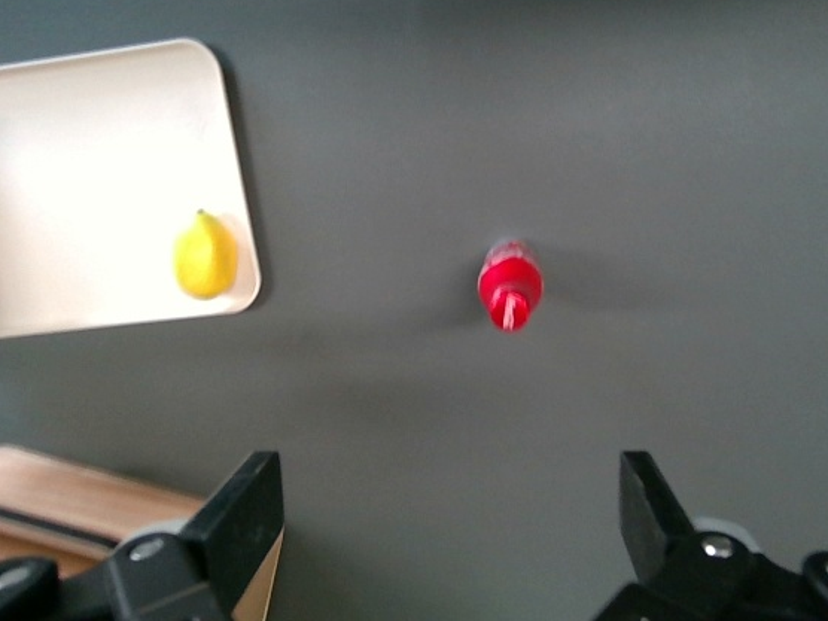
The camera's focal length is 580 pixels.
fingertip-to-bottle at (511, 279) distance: 27.6 centimeters
